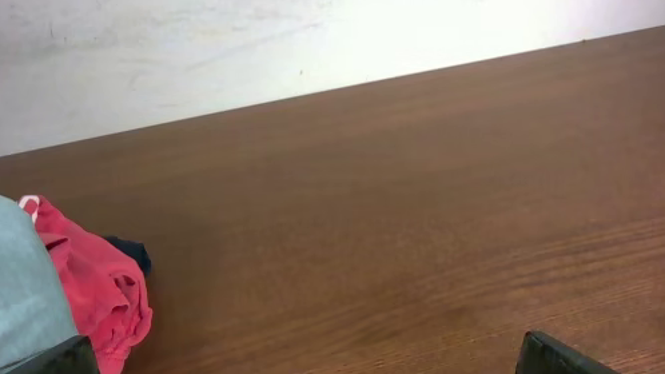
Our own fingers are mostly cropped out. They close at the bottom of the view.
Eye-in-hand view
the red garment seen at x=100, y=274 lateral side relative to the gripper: left
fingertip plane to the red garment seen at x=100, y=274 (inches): 6.0
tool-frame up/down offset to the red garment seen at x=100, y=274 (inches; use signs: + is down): 3.4
